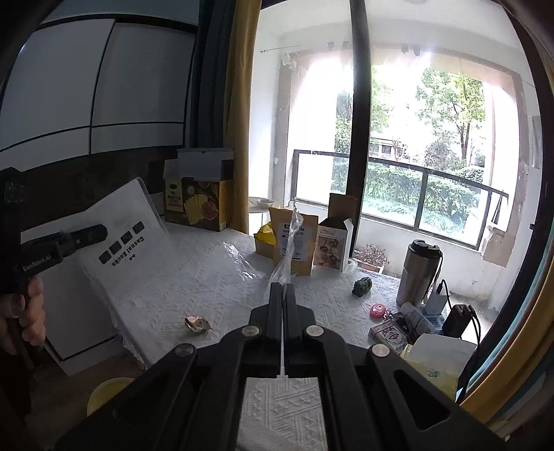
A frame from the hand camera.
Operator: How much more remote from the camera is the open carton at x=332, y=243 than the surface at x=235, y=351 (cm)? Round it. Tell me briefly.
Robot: Close to 53 centimetres.
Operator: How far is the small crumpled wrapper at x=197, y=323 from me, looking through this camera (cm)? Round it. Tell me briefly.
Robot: Approximately 36 centimetres.
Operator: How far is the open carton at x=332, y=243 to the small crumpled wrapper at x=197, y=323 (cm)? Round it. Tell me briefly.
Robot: About 41 centimetres.
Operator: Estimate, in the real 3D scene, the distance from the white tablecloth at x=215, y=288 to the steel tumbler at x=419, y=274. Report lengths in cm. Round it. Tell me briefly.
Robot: Just about 50 centimetres.
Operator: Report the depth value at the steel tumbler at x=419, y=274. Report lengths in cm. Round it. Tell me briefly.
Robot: The steel tumbler at x=419, y=274 sits about 40 centimetres away.
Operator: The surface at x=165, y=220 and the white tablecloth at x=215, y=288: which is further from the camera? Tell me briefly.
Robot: Probably the surface at x=165, y=220.
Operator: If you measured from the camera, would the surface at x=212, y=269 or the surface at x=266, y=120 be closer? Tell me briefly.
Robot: The surface at x=212, y=269 is in front.
